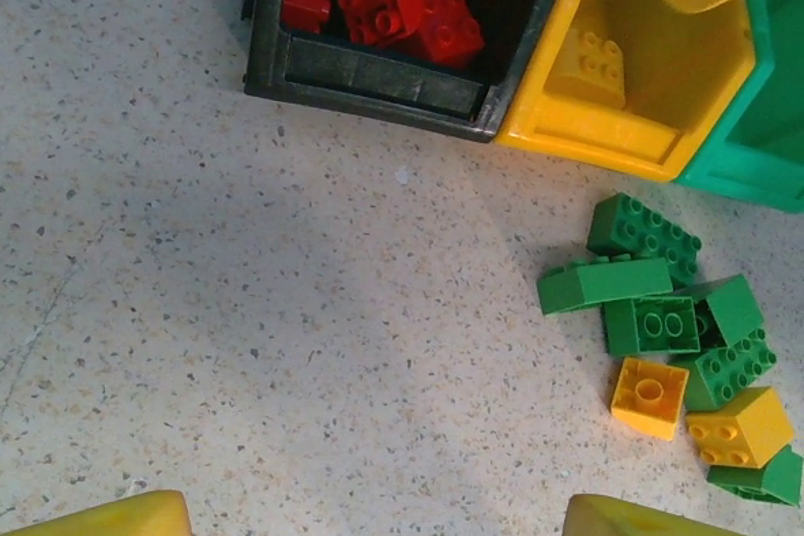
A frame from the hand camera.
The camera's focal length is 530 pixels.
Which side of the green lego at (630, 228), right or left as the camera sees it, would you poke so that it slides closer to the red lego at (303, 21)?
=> Right.
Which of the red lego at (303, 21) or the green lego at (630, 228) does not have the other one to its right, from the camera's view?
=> The green lego.
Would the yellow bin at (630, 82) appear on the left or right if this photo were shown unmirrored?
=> Right.
